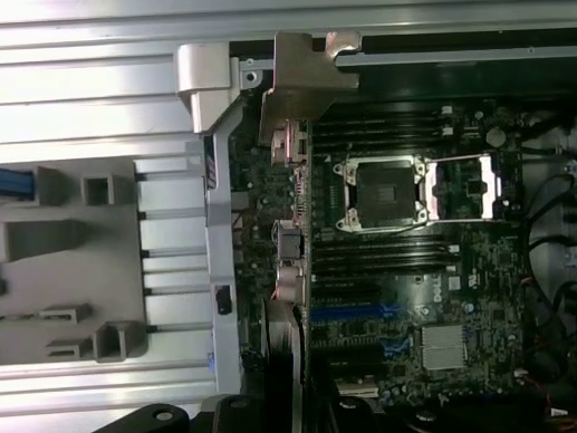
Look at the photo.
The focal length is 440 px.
> From where this photo was taken, how far away is the gpu near (289, 297), in m? Number only.
0.152
> From where this photo was taken, how far away is point (164, 40), in m? Number only.
0.451
> From where this photo was taken, how far away is point (9, 396), in m? Number only.
0.442
